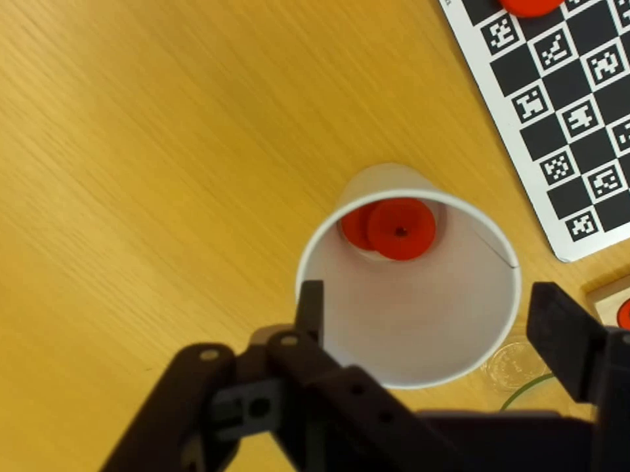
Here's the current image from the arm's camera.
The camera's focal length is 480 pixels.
What's the camera's distance to the spot at pixel x=1, y=404? Tell me briefly.
It's about 0.365 meters away.
In this photo, does the spot at pixel x=168, y=448 lie less than 0.1 meters from the point the shot was taken from?
yes
how far away is the spot at pixel x=475, y=396 from the camera in this shot
Tell me briefly.
It's 0.331 meters away.
